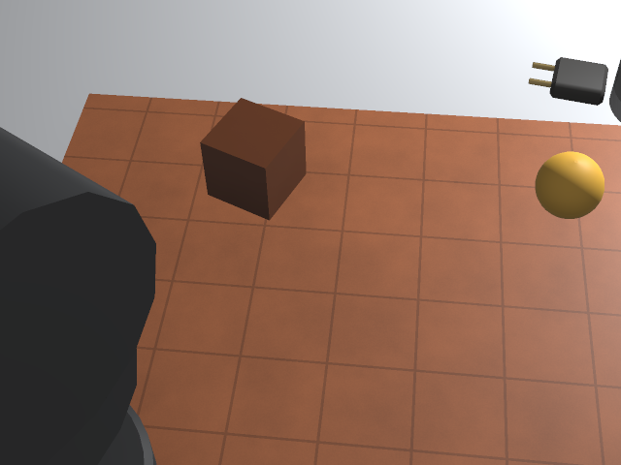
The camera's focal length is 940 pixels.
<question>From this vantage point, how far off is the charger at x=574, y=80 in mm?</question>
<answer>About 680mm.</answer>
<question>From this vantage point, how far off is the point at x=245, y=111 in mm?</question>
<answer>About 611mm.</answer>
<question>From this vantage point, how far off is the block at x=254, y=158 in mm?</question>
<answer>About 583mm.</answer>
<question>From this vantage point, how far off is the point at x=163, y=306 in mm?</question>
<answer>About 570mm.</answer>
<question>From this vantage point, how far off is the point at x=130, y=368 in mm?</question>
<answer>About 391mm.</answer>
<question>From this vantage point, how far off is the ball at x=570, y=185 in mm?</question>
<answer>About 579mm.</answer>
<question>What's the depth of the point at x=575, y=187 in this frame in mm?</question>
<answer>About 579mm.</answer>
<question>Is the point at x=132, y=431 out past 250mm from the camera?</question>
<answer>Yes.</answer>
